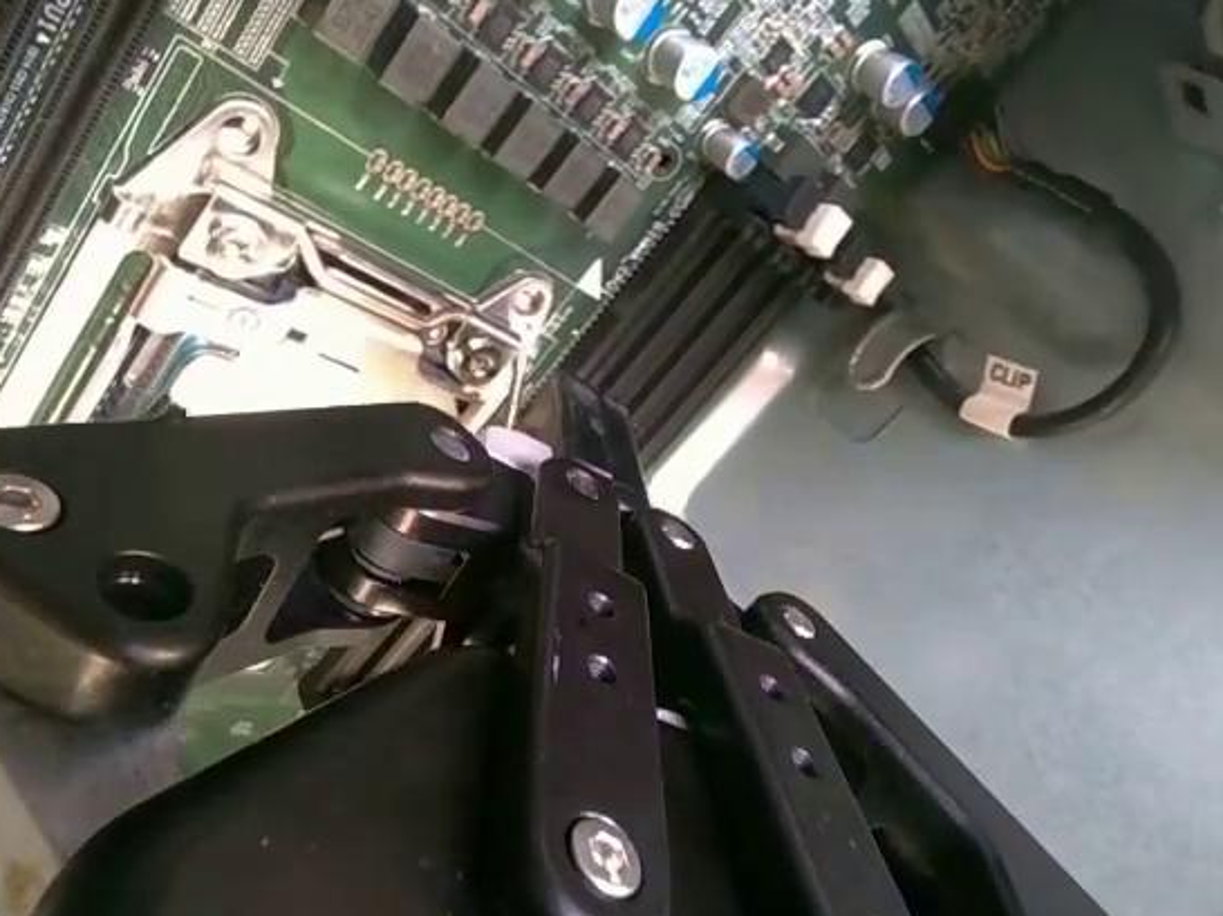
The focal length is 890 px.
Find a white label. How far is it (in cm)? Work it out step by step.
Pixel: (1009, 381)
Edges: (985, 428), (1017, 363)
Size in the image = √((1017 − 985)² + (428 − 363)²) = 72 px
Real size ≈ 1.3 cm
Distance from the camera = focal length × real size / size in the image = 890 × 1.3 / 72 = 16.1 cm
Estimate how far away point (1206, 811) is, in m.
0.129
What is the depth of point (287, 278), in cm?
12.4
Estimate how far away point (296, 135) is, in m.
0.119
